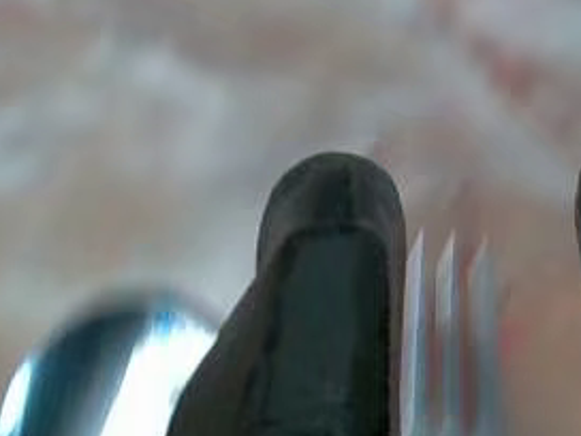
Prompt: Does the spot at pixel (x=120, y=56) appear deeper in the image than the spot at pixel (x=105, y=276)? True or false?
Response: True.

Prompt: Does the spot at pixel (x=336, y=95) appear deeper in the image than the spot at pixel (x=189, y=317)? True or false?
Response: True.

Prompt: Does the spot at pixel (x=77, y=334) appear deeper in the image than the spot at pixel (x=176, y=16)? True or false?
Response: False.

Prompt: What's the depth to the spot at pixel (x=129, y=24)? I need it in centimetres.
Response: 22.5 centimetres.

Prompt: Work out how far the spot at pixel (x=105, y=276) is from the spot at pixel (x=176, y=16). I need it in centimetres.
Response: 9.4 centimetres.

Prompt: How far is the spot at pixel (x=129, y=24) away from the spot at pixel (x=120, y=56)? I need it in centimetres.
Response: 1.5 centimetres.

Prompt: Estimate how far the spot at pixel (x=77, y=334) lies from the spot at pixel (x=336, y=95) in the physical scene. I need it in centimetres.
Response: 10.3 centimetres.

